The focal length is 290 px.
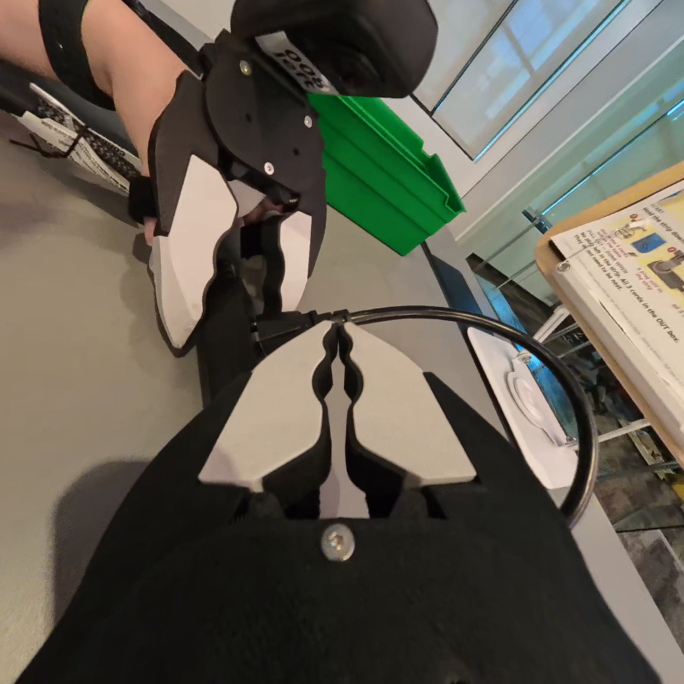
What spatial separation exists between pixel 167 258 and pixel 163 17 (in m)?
0.494

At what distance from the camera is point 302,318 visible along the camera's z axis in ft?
0.528

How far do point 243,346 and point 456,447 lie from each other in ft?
0.358

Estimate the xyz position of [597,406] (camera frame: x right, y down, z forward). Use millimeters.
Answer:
(3056, 769, 3431)

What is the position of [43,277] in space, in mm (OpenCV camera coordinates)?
(-150, -32, 144)

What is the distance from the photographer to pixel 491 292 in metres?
3.527

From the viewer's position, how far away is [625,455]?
3206mm

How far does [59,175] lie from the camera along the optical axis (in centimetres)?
17.8

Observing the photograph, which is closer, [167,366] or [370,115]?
[167,366]

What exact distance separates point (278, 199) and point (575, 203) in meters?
4.904

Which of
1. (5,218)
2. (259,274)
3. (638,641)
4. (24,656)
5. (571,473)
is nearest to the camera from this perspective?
(24,656)

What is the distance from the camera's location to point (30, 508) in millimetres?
103

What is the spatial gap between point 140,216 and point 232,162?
57 mm

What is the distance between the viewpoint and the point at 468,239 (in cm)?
334.6

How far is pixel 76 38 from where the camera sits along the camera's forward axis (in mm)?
156

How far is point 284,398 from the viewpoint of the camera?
8.6 centimetres

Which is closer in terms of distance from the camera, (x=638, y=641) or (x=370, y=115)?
(x=638, y=641)
